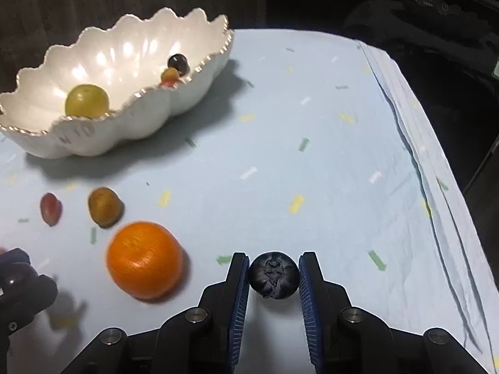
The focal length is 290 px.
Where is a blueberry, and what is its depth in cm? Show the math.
Pixel: (273, 271)
Endpoints: (273, 251), (273, 298)
Size in the image = 298 − 251 = 47 px
Actual size ≈ 2.0 cm
Depth = focal length × actual size ÷ size in the image = 290 × 2.0 ÷ 47 = 12.3 cm
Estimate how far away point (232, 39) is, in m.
0.249
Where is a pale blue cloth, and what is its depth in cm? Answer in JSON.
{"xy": [314, 151], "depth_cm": 23.0}
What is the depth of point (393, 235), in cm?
17.4
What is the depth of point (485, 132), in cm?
32.8
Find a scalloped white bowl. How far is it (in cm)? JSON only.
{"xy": [126, 57], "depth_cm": 33.9}
